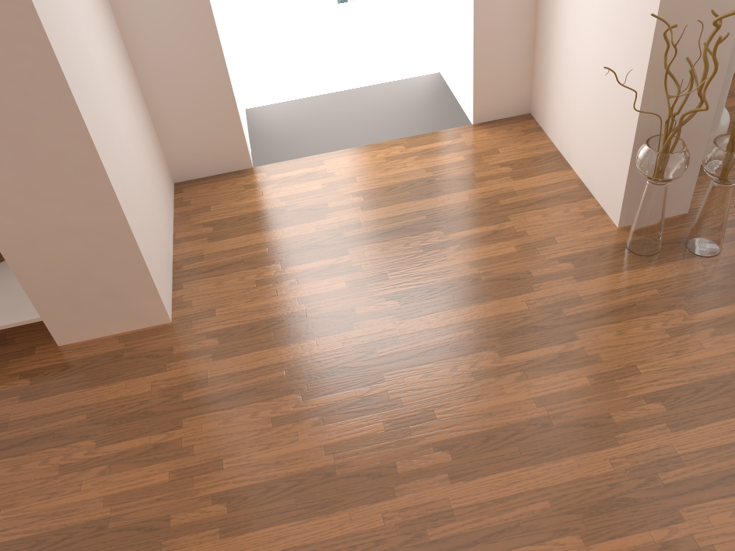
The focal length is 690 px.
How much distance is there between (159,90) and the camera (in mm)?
3529

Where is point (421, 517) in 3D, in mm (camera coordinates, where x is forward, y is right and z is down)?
(2283, 178, 802)

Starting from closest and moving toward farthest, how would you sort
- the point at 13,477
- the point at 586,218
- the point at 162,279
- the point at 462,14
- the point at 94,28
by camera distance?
1. the point at 13,477
2. the point at 94,28
3. the point at 162,279
4. the point at 586,218
5. the point at 462,14

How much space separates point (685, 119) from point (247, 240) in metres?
2.04

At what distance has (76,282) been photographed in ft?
9.29

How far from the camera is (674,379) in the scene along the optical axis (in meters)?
2.58

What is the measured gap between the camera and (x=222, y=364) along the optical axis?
2865mm

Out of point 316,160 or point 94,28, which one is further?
point 316,160

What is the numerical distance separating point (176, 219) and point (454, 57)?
1.89 m

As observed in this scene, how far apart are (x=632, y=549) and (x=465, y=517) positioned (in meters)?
0.52

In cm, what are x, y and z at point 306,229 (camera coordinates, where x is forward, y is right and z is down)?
(346, -31, -23)

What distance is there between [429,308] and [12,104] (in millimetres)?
1751

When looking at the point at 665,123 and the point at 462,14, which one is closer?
the point at 665,123

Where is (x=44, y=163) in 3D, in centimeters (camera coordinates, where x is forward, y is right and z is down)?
(246, -115, -40)

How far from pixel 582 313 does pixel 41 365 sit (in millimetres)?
2310

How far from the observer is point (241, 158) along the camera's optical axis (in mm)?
3882

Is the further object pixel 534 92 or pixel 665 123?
pixel 534 92

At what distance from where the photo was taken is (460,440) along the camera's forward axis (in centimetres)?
248

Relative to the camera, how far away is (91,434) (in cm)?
267

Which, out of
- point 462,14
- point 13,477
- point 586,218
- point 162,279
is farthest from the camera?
point 462,14

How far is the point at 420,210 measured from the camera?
3.48 m

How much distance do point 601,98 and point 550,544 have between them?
1.97m

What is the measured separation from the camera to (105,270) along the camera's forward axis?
2823mm
